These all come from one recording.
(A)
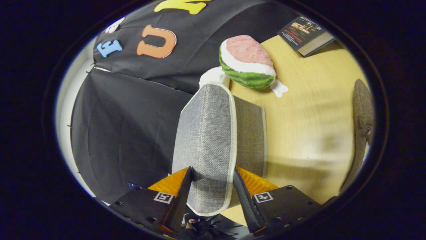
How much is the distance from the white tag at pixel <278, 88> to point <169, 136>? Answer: Roughly 0.933 metres.
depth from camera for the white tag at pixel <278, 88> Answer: Approximately 0.240 metres.
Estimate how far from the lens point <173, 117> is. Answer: Its depth is about 0.913 metres.
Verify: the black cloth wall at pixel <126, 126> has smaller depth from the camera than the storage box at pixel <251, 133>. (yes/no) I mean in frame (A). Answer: no
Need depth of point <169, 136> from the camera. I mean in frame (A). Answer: The camera is 0.913 metres from point <169, 136>.
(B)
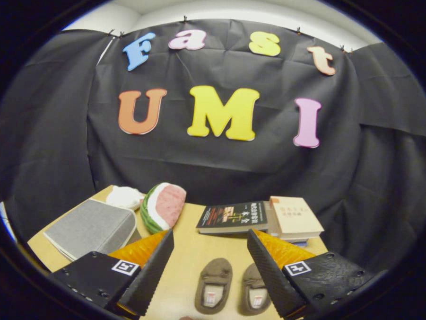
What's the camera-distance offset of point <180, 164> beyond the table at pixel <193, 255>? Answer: Close to 0.440 metres.
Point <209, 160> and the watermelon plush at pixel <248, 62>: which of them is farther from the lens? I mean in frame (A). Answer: The farther one is the watermelon plush at pixel <248, 62>.
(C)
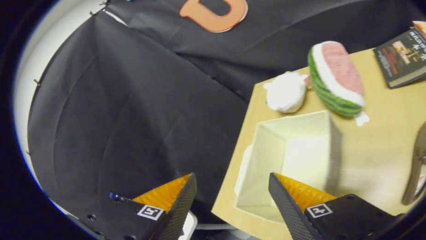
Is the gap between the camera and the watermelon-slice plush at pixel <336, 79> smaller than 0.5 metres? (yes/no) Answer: yes
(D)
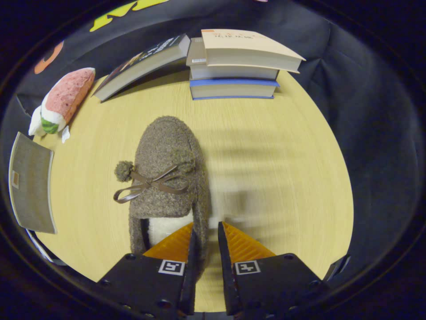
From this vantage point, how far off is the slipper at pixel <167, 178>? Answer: The camera is 0.123 metres from the slipper at pixel <167, 178>.
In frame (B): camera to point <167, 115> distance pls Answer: The camera is 0.789 metres from point <167, 115>.
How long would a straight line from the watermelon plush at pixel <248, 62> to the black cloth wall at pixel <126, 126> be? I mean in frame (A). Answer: roughly 1.020 metres
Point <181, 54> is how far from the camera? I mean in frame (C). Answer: Estimated at 0.874 metres.
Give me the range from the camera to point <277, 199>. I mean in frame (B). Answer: Roughly 0.551 metres from the viewpoint.
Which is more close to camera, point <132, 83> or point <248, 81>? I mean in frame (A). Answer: It's point <248, 81>.
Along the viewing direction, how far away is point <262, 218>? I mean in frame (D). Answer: The camera is 0.158 metres from point <262, 218>.
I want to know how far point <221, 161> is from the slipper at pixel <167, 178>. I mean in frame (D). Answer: Around 0.091 metres.
